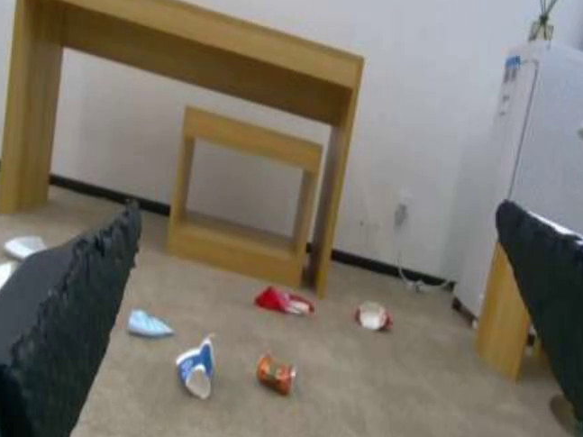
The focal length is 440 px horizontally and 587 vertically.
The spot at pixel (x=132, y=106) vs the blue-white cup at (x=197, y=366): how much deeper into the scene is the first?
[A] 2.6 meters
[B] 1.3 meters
B

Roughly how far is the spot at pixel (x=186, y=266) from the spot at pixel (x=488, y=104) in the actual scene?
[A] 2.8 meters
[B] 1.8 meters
B

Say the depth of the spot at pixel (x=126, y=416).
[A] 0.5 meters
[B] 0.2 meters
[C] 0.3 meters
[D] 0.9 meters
D

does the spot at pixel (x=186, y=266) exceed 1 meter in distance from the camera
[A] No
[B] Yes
B

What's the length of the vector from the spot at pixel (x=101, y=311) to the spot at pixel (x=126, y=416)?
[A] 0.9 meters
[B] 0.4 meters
A

